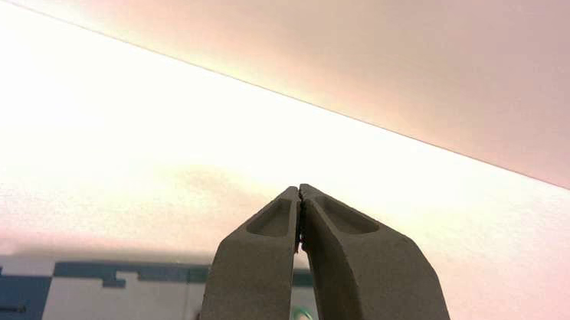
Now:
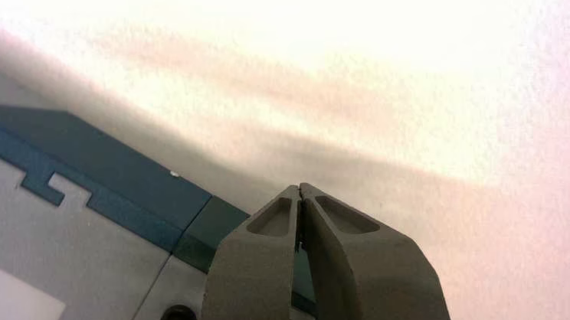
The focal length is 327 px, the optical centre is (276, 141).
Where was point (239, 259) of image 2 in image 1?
on the gripper
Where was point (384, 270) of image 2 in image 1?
on the gripper
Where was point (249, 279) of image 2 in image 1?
on the gripper
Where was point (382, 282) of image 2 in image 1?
on the gripper
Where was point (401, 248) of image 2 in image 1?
on the gripper
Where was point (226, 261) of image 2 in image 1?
on the gripper
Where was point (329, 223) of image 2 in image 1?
on the gripper
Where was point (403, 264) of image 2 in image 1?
on the gripper
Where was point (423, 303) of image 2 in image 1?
on the gripper
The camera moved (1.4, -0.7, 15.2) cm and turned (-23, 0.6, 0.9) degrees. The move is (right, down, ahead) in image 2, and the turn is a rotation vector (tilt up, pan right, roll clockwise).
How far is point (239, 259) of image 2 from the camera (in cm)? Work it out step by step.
Match in image 1: it moves with the camera, so can't triangulate
Estimated depth ≈ 7.5 cm
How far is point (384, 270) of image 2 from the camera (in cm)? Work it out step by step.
Match in image 1: it moves with the camera, so can't triangulate
Estimated depth ≈ 7.2 cm
